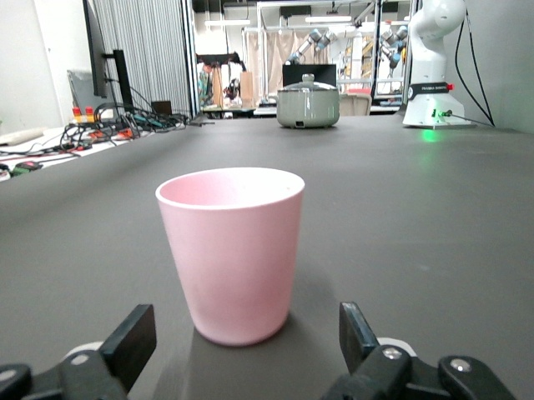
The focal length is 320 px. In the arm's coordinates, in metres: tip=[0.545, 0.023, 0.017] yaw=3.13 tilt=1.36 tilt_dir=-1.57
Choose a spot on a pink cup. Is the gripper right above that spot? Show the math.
Pink cup: pixel (231, 251)
Where the gripper would land: (249, 325)
Gap right in the picture ≈ -0.004 m
Gap up in the picture ≈ -0.006 m, after correcting for the viewing angle (in raw pixels, the point is above the landing spot)
Picture right, in the arm's axes = (cos(yaw), sin(yaw)) = (cos(3.13), sin(3.13)) = (-1.000, 0.012)
Picture up, in the arm's axes = (-sin(yaw), cos(yaw)) = (-0.012, -1.000)
Move = gap right × picture right + gap up × picture up = -0.004 × (-1.000, 0.012) + (-0.006) × (-0.012, -1.000) = (0.004, 0.006) m
New position = tip + move = (0.545, 0.023) + (0.004, 0.006) = (0.549, 0.029) m
Length of the move = √(0.004² + 0.006²) = 0.007 m
Lined up (within 0.02 m)? 0.007 < 0.02, so yes
